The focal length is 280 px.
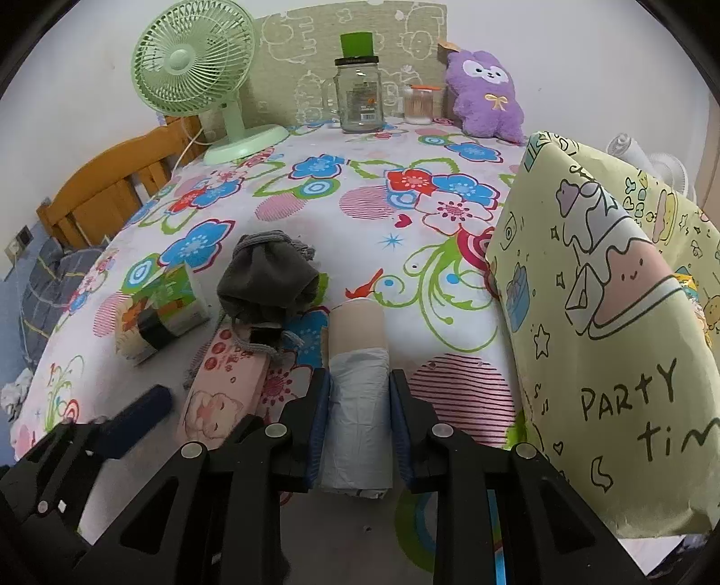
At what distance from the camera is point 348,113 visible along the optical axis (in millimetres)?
372

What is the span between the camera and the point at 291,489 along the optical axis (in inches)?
2.60

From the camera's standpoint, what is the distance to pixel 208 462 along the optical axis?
63 mm

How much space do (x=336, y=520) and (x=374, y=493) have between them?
2.2cm

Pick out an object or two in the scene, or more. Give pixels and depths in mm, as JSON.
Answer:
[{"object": "beige core", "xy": [358, 396], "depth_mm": 107}]

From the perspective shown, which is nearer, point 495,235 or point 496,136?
point 495,235

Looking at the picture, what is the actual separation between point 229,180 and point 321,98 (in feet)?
1.02

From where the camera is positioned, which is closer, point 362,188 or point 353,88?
point 362,188

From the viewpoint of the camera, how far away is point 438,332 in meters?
0.15

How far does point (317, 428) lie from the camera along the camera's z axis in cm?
8.3

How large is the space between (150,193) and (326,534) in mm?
853

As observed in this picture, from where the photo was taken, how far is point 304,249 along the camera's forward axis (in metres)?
0.16

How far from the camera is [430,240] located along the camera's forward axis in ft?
0.65

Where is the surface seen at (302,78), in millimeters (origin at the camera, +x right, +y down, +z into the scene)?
(-115, -477, 420)

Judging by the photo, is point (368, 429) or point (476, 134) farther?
point (476, 134)

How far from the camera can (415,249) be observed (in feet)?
0.63

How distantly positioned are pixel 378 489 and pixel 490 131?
512 millimetres

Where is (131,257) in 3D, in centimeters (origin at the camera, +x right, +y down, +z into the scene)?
(-26.3, -6.0, 24.0)
